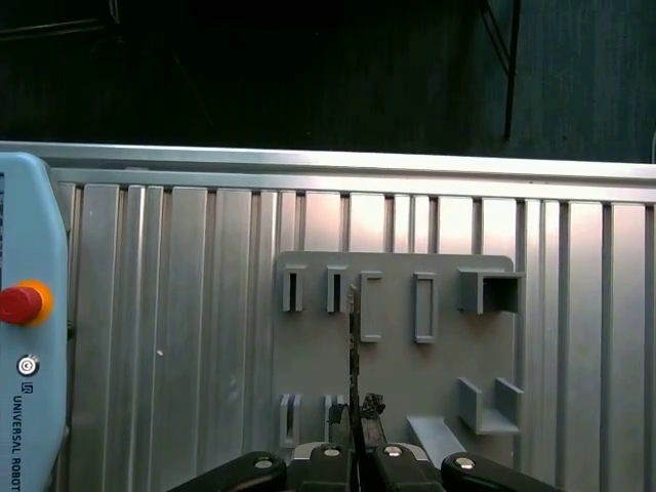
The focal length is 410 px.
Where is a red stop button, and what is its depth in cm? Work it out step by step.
Pixel: (22, 302)
Opposite edges: (22, 286), (22, 324)
Size in pixels = 324 − 286 = 38 px
Real size ≈ 2.9 cm
Distance = focal length × real size ÷ size in pixels = 410 × 2.9 ÷ 38 = 31.3 cm
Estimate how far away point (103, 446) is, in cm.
35.3
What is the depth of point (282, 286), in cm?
35.2
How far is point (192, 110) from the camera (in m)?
1.187
